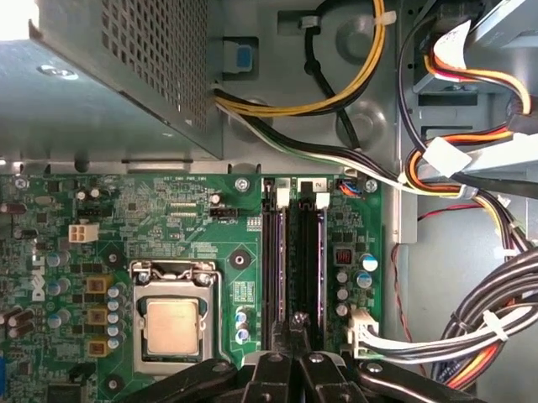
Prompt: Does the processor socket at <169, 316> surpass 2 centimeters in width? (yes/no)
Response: Yes

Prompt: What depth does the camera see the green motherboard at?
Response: Approximately 19.5 centimeters

